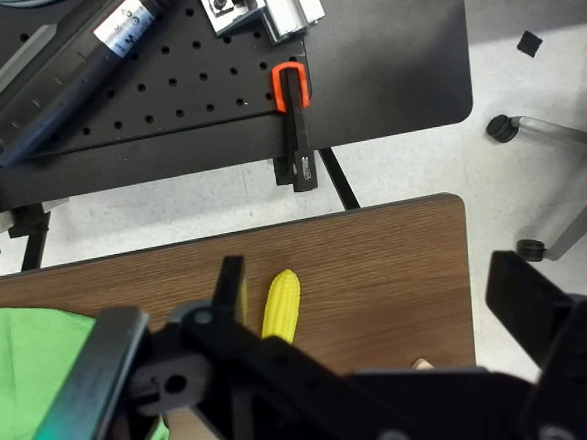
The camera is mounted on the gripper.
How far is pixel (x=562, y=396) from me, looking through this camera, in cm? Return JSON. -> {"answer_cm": 8.0}
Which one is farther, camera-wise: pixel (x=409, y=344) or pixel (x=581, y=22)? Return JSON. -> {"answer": "pixel (x=581, y=22)"}
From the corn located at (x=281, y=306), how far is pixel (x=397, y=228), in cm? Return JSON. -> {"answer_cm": 14.8}
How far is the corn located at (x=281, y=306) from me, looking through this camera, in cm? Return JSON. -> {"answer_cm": 46.4}
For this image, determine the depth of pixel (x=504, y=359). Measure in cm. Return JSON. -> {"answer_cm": 132.9}
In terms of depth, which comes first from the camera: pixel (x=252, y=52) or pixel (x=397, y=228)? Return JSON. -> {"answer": "pixel (x=252, y=52)"}
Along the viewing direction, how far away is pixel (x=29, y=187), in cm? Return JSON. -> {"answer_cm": 38.1}
